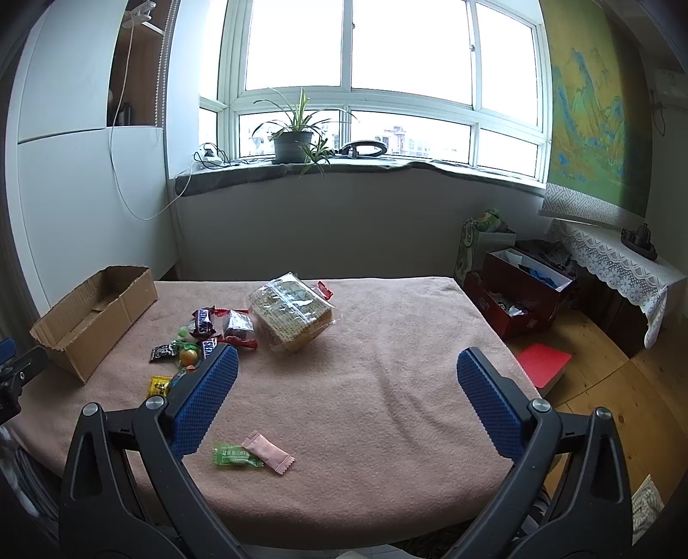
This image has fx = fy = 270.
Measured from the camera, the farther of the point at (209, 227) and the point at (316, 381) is the point at (209, 227).
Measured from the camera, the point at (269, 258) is 0.923 meters away.
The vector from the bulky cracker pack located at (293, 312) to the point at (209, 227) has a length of 0.703 meters.
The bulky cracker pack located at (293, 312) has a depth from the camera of 0.334 meters.
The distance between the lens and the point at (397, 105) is 1.382 meters.
